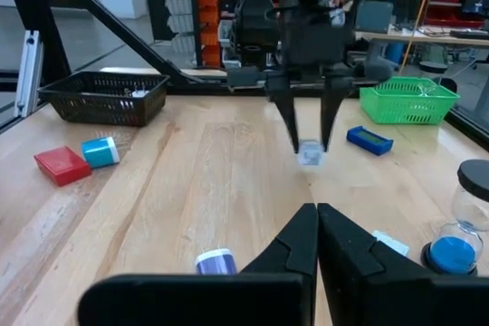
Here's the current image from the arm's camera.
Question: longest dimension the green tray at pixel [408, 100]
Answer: 17cm

